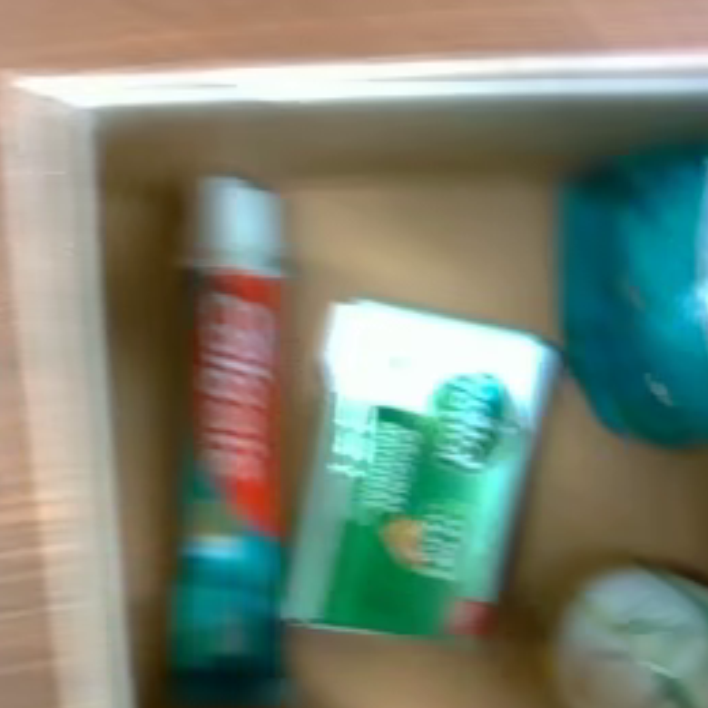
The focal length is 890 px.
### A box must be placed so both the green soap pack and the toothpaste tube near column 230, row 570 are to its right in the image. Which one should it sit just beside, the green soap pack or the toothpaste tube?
the toothpaste tube

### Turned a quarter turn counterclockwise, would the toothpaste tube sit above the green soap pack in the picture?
no

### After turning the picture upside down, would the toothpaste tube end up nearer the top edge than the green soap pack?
yes

